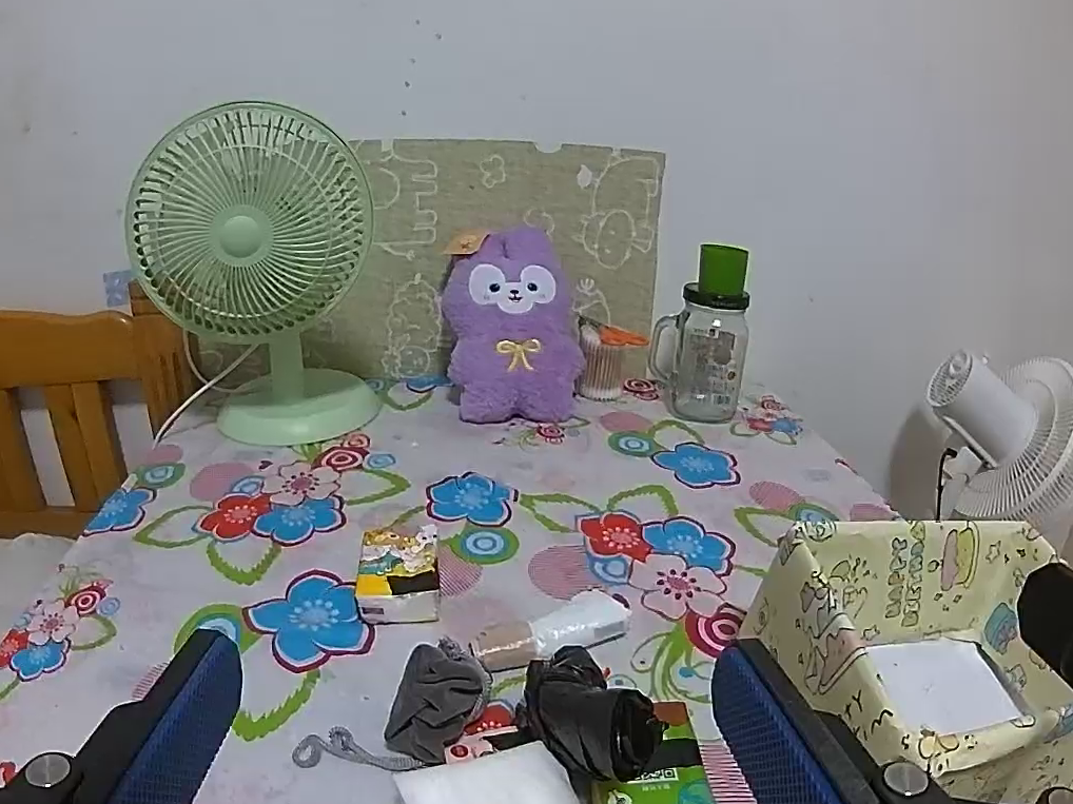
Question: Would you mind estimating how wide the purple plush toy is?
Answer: 128 mm

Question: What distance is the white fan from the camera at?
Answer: 633 mm

